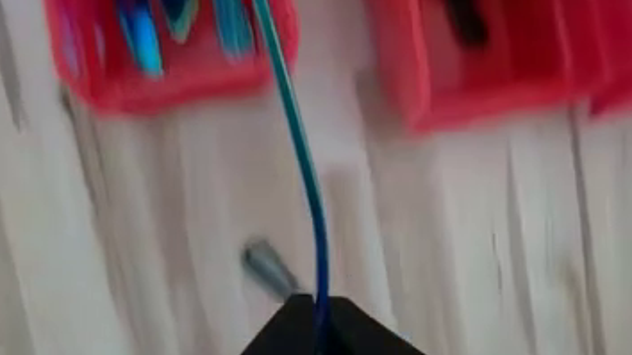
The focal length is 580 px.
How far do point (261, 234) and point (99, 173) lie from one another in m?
0.103

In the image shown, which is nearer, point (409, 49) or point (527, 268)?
point (409, 49)

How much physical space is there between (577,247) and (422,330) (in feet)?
0.362

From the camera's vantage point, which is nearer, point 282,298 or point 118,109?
point 118,109

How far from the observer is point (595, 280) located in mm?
377

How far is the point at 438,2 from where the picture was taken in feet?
1.172

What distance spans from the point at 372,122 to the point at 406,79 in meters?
0.071

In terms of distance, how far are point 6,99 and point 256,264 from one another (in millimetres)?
175

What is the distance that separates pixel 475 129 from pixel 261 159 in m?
0.131

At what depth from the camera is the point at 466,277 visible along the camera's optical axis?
36.6cm

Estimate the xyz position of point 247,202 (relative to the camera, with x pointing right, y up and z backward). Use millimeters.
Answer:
(-42, -15, -347)

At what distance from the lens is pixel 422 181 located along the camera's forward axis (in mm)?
361

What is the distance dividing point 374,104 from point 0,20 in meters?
0.222

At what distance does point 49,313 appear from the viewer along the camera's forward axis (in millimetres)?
332

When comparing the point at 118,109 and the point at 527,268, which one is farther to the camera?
the point at 527,268

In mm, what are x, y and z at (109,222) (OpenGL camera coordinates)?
(-123, -26, -336)

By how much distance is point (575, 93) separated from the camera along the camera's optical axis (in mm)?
315

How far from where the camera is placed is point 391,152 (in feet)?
1.174

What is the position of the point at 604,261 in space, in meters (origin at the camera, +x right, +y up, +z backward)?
(0.180, -0.053, -0.377)

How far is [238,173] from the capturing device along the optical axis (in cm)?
34.6

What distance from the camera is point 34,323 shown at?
33.0 cm
